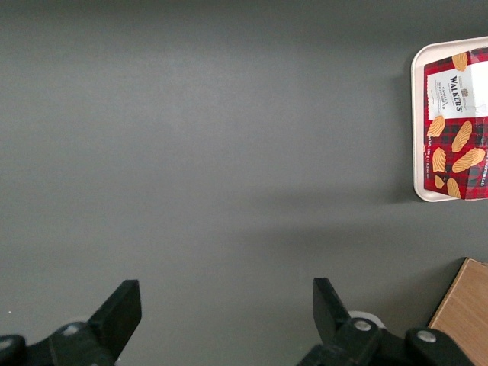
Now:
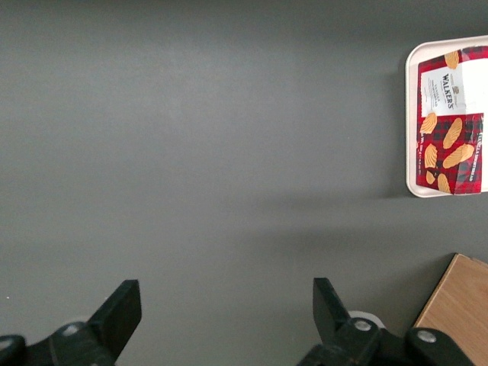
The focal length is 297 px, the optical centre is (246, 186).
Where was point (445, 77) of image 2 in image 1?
[453, 79]
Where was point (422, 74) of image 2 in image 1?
[429, 76]
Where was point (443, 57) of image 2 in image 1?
[450, 59]
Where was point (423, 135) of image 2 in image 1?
[431, 138]
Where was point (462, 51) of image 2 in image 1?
[471, 53]
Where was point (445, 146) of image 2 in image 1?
[454, 150]
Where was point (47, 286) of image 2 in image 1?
[50, 299]
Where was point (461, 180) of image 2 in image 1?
[472, 185]
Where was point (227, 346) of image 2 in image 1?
[234, 356]
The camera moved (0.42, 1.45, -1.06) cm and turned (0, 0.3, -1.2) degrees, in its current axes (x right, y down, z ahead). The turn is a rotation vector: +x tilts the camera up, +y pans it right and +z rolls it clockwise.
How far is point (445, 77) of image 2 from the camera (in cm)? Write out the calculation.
Match in image 1: (453, 79)
Lens distortion: small
Without the rotation = (453, 79) rotated by (0, -0.3, 1.2) degrees = (453, 84)
Disparity in x = 453 − 445 = 8 px, too small to triangulate
Depth ≈ 44.0 cm
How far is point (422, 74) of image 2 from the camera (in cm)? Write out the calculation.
Match in image 1: (429, 76)
Lens distortion: small
Without the rotation = (429, 76) rotated by (0, -0.3, 1.2) degrees = (429, 80)
Disparity in x = 429 − 422 = 7 px, too small to triangulate
Depth ≈ 48.7 cm
